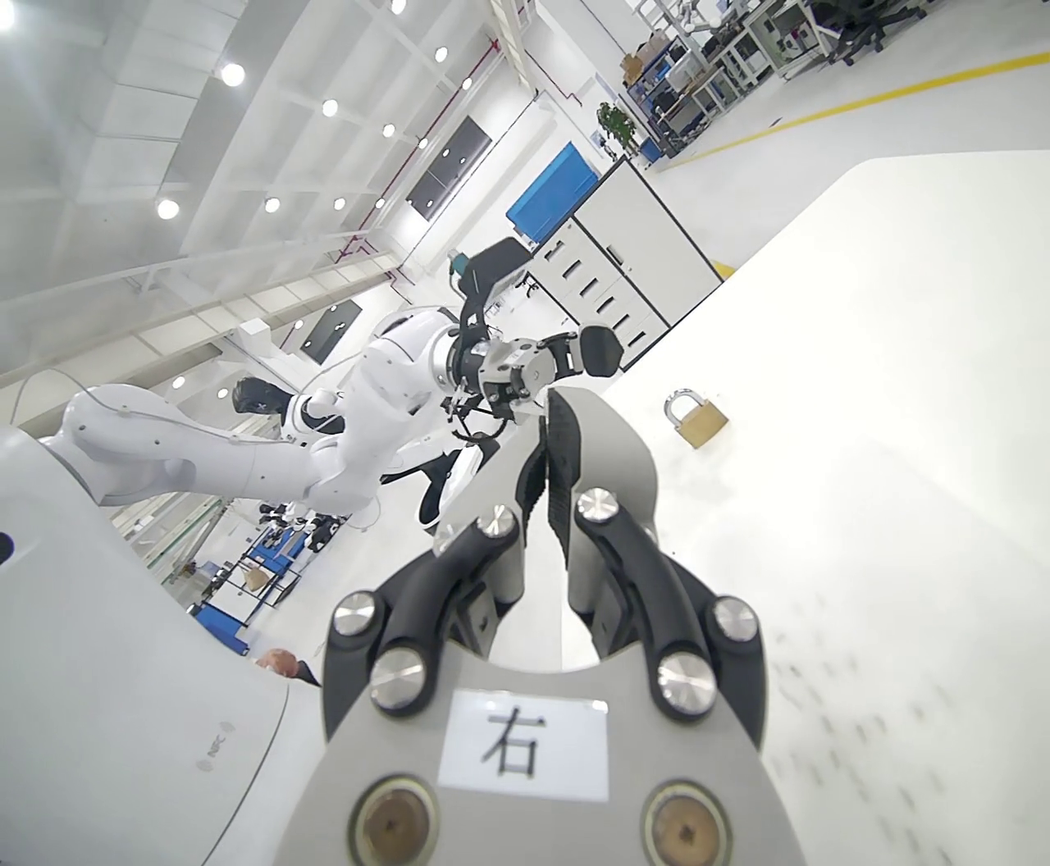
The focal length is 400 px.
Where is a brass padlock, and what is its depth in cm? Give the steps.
Position in the image: (698, 428)
Edges: (677, 430), (708, 401)
Size in pixels = √((708 − 677)² + (430 − 401)²) = 42 px
Real size ≈ 4.1 cm
Distance = focal length × real size ÷ size in pixels = 400 × 4.1 ÷ 42 = 39.0 cm
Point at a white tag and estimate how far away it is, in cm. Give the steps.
Position in the image: (504, 744)
Edges: (446, 738), (607, 753)
Size in pixels = √((607 − 446)² + (753 − 738)²) = 162 px
Real size ≈ 2.2 cm
Distance = focal length × real size ÷ size in pixels = 400 × 2.2 ÷ 162 = 5.4 cm
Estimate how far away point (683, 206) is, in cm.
368.9
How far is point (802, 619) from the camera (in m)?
0.226
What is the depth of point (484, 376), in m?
0.372
